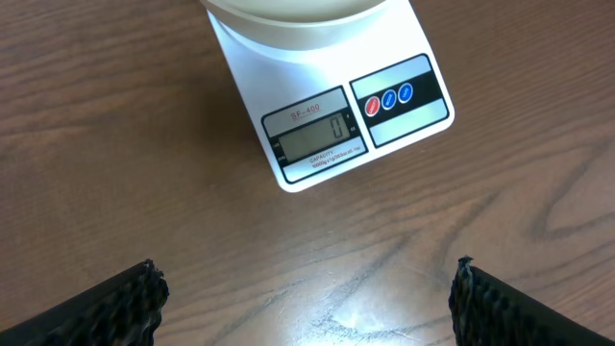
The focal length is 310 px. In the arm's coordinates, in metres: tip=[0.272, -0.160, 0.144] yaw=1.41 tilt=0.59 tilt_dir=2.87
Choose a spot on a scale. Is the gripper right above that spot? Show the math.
Scale: pixel (347, 100)
Spot straight below the gripper: (294, 241)
Gap right in the image ≈ 0.038 m
Gap up in the image ≈ 0.107 m
Image right, in the arm's axes = (cos(yaw), sin(yaw)) = (cos(1.41), sin(1.41)) = (0.160, 0.987)
Image up, in the arm's axes = (-sin(yaw), cos(yaw)) = (-0.987, 0.160)
Move = gap right × image right + gap up × image up = 0.038 × (0.160, 0.987) + 0.107 × (-0.987, 0.160) = (-0.100, 0.055) m
Goal = tip + move = (0.272, -0.160) + (-0.100, 0.055) = (0.172, -0.105) m
Length of the move = √((-0.100)² + 0.055²) = 0.114 m
Lined up (within 0.02 m)? 0.114 ≥ 0.02, so no
